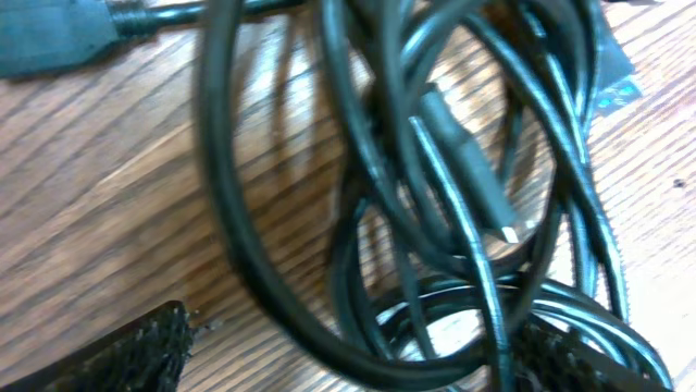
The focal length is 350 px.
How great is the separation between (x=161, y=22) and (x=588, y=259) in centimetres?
13.0

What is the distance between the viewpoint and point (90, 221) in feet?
0.303

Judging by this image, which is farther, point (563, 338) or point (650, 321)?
point (650, 321)

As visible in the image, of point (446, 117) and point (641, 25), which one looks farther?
point (641, 25)

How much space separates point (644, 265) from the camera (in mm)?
129

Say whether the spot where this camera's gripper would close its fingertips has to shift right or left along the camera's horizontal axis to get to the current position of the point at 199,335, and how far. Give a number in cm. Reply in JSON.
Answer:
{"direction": "left", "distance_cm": 4.3}

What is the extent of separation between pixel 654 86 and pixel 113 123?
0.164m

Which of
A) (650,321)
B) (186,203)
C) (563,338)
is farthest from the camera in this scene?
(650,321)

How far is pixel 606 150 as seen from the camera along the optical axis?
0.117 m

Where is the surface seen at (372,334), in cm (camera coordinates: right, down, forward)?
(0.7, 3.9, 9.9)

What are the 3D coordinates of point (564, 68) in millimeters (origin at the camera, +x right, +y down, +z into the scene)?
(58, -34, 94)

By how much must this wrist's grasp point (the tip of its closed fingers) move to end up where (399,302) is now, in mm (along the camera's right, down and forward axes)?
(16, -1, 13)

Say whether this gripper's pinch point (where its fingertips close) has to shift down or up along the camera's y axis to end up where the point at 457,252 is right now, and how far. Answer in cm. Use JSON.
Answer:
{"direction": "up", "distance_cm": 2.1}

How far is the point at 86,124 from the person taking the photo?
88 millimetres

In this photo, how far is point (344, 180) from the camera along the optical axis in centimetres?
10.0

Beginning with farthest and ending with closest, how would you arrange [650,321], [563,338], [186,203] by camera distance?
1. [650,321]
2. [186,203]
3. [563,338]

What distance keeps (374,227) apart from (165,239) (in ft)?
0.193

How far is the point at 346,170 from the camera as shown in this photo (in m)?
0.101

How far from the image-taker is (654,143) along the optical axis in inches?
4.73

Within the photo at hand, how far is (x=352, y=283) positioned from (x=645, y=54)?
11.9 cm

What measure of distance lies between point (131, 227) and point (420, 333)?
0.087 metres

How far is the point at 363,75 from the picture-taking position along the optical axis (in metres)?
0.096

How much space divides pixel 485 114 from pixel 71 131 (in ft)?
0.371

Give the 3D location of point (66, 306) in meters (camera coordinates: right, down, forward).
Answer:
(-0.077, 0.030, 0.095)

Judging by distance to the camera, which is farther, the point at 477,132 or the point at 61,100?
the point at 477,132

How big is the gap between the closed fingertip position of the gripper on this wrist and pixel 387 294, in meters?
0.020

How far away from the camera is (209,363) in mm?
105
